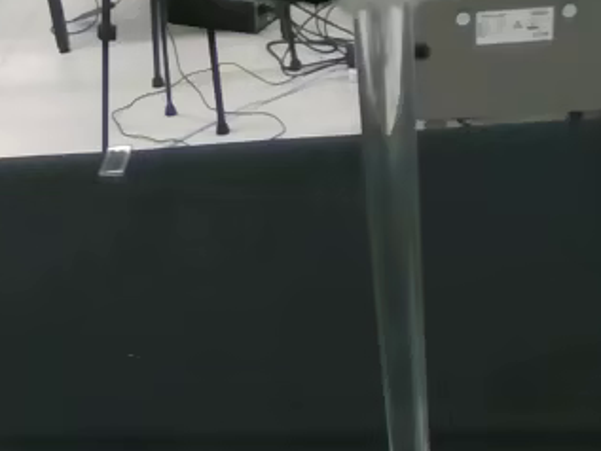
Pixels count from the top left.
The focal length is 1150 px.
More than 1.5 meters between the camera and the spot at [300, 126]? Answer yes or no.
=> yes
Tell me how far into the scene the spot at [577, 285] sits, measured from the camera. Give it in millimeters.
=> 675 millimeters
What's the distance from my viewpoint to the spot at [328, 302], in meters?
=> 0.680 meters
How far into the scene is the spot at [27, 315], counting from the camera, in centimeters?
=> 69.1 centimeters
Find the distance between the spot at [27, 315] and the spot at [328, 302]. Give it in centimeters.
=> 18.3 centimeters
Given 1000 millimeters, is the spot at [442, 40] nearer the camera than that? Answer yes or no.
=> no
